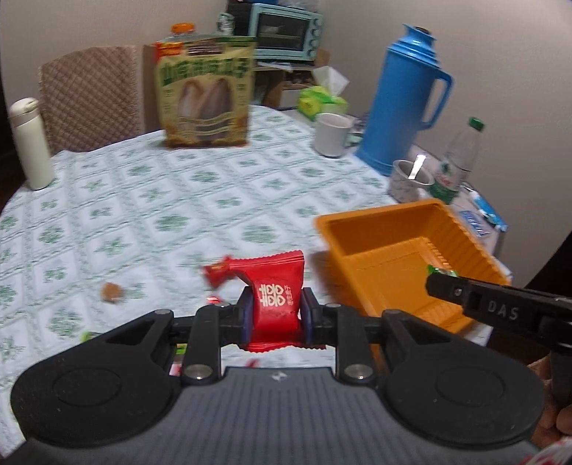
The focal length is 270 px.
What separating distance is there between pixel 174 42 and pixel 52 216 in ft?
1.256

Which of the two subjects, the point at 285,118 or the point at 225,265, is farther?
the point at 285,118

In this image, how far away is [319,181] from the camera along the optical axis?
535 millimetres

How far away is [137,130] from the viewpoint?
3.400ft

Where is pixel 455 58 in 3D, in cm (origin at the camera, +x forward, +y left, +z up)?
(77.8, -68.8, 68.9)

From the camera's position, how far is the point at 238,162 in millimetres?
540

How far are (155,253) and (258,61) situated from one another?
116.4cm

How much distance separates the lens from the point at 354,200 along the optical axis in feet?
1.675

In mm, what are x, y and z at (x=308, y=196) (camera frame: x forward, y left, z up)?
(493, -40, 65)

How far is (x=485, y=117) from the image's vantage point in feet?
2.592

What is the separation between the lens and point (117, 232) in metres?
0.357

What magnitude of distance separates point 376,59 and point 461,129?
0.527 metres

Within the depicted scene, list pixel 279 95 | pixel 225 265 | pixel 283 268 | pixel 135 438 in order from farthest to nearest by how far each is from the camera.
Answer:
pixel 279 95, pixel 225 265, pixel 283 268, pixel 135 438

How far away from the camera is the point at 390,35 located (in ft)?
3.123

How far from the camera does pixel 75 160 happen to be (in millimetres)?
469

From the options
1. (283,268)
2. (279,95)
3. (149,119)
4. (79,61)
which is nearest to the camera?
(283,268)

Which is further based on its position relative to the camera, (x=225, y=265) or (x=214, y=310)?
(x=225, y=265)

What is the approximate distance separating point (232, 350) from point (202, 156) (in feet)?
1.335

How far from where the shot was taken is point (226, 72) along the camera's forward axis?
45.4 centimetres

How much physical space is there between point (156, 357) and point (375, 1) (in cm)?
149.6

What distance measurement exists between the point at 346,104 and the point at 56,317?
0.851 meters

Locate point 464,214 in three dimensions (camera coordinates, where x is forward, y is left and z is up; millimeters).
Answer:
(502, -388, 36)

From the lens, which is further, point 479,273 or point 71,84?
point 71,84
